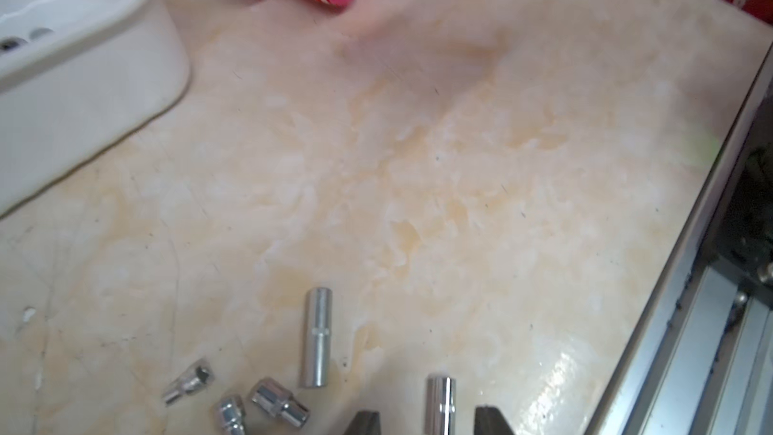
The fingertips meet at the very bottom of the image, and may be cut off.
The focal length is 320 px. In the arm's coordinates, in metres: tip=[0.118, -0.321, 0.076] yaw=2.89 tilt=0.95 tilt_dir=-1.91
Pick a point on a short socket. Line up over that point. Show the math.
Short socket: at (440, 409)
Going straight down, the gripper lands at: (408, 422)
Gap right in the picture ≈ 0.016 m
Gap up in the picture ≈ 0.005 m
Picture right, in the arm's axes = (cos(yaw), sin(yaw)) = (cos(2.89), sin(2.89)) = (-0.969, 0.249)
Picture up, in the arm's axes = (-sin(yaw), cos(yaw)) = (-0.249, -0.969)
Move = gap right × picture right + gap up × picture up = 0.016 × (-0.969, 0.249) + 0.005 × (-0.249, -0.969) = (-0.017, -0.001) m
Goal = tip + move = (0.118, -0.321) + (-0.017, -0.001) = (0.101, -0.322) m
Length of the move = √((-0.017)² + (-0.001)²) = 0.017 m
Lined up before the move (within 0.02 m)? 0.017 < 0.02, so yes
